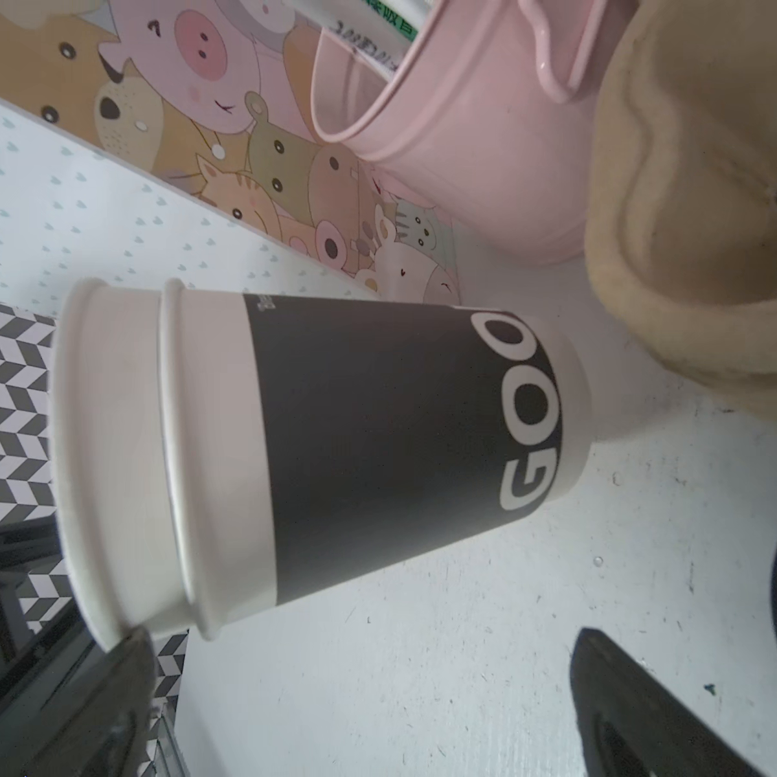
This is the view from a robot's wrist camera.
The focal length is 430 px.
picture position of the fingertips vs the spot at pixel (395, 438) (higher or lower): lower
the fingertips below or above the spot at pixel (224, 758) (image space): above
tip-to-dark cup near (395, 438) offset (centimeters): 1 right, 4 up and 2 forward
